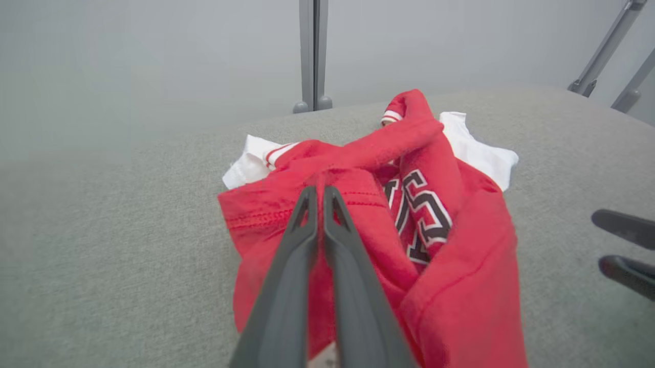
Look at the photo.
**Question:** Distance of the spot at pixel <536, 114> from the lens? Use millimetres.
**Answer:** That's 343 mm.

**Question:** Tell me how far into the scene the spot at pixel <551, 121> sits, measured from the camera. Use millimetres.
**Answer:** Roughly 328 mm from the viewpoint.

**Question:** So how far away from us is the spot at pixel <147, 182> in this picture? Use millimetres.
**Answer:** The depth is 232 mm.

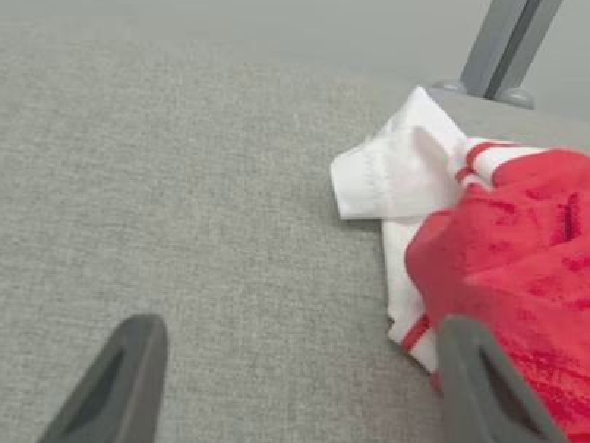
**Question:** Distance of the spot at pixel <53, 195> from the lens? Use millimetres.
**Answer:** That's 221 mm.

**Question:** Tell me how far into the scene the spot at pixel <104, 379> sits, measured from the camera. Use millimetres.
**Answer:** Roughly 93 mm from the viewpoint.

**Question:** So how far away from us is the spot at pixel <559, 273> in this picture? Use millimetres.
**Answer:** The depth is 163 mm.

